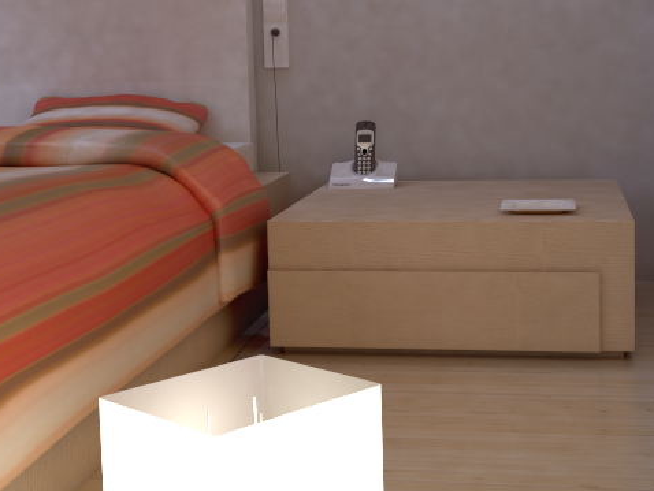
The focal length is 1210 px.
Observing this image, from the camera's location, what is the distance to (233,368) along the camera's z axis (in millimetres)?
1618

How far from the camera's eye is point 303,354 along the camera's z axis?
296 cm

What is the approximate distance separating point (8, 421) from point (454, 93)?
2301mm

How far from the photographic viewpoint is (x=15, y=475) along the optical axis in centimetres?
171

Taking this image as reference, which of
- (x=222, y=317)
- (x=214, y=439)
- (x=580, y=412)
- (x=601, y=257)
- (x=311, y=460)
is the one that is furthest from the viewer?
(x=222, y=317)

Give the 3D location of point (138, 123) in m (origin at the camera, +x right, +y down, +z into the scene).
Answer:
(-0.54, -0.35, 3.48)

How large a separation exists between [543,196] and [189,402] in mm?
1848

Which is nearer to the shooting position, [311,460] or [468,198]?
[311,460]

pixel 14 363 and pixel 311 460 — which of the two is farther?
pixel 14 363

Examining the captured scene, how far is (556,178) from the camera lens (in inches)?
146

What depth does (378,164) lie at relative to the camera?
3.57m

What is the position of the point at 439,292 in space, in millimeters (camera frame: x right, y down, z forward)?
(265, 108, 2853)

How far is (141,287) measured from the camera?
7.33ft

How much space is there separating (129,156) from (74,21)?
119 centimetres

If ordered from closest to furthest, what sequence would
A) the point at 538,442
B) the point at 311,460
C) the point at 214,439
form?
the point at 214,439 → the point at 311,460 → the point at 538,442

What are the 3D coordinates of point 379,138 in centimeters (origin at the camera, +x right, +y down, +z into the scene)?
(16, -33, 378)

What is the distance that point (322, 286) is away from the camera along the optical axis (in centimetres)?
290

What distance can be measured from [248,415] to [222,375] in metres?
0.08

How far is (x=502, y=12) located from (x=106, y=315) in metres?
2.02

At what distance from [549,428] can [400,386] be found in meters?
0.42

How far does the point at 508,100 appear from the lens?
3684 millimetres

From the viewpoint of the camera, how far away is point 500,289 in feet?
9.27
